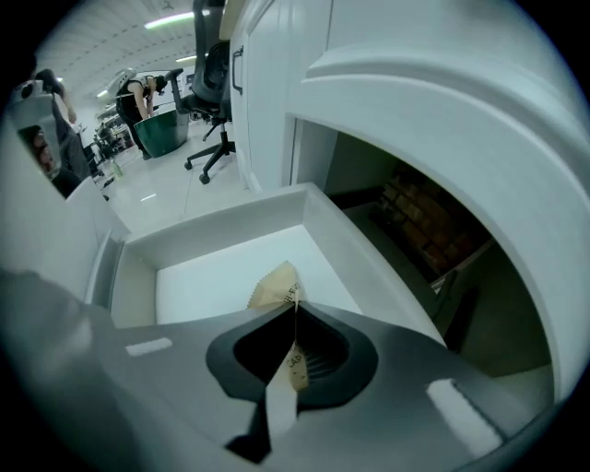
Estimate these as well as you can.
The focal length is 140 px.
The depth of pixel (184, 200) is 70.2 cm.
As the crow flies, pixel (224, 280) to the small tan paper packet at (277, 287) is 6.8 cm.
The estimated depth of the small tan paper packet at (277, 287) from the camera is 12.2 cm.
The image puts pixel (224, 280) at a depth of 14.4 cm.
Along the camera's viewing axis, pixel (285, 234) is 19.0 cm out.
